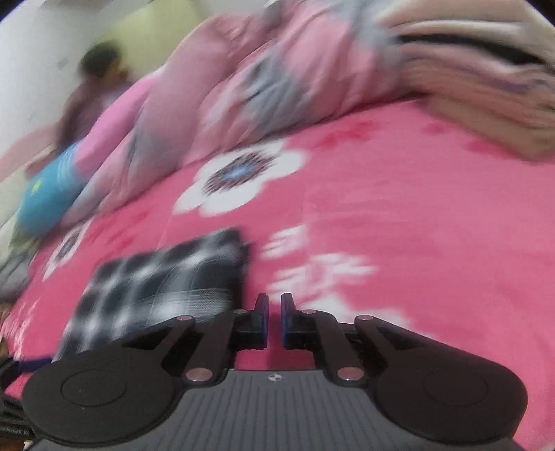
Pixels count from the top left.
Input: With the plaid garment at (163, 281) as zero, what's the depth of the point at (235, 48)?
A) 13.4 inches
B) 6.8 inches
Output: A
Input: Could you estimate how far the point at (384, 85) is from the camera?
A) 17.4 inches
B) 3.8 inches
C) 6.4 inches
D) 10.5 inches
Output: A
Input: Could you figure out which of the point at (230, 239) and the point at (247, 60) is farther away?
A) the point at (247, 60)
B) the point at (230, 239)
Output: A
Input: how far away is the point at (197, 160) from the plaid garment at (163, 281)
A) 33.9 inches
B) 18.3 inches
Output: B
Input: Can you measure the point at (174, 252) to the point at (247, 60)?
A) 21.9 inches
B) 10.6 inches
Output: A
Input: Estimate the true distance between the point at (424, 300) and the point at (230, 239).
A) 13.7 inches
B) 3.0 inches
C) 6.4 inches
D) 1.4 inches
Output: C
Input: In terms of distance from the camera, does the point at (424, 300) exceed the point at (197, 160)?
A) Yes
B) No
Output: B
